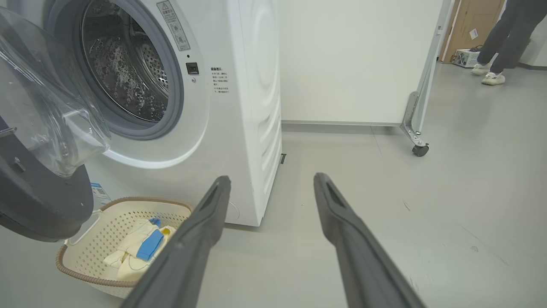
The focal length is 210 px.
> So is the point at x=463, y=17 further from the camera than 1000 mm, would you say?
yes
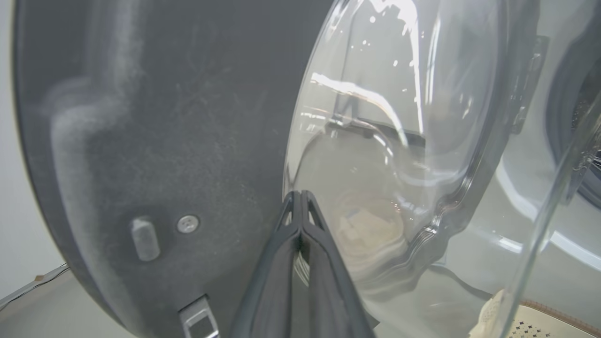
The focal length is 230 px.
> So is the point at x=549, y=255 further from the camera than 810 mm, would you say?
no
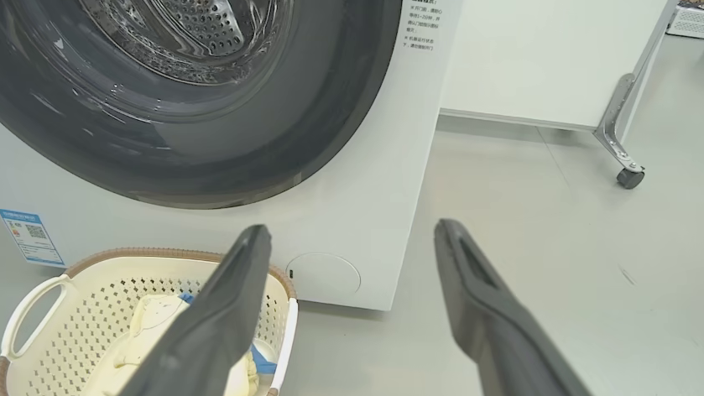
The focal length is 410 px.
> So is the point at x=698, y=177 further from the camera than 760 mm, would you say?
yes
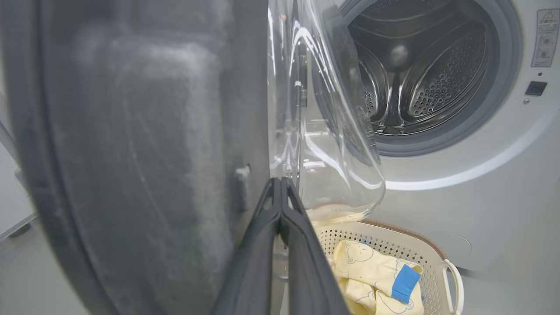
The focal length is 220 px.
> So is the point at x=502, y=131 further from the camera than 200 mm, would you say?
yes
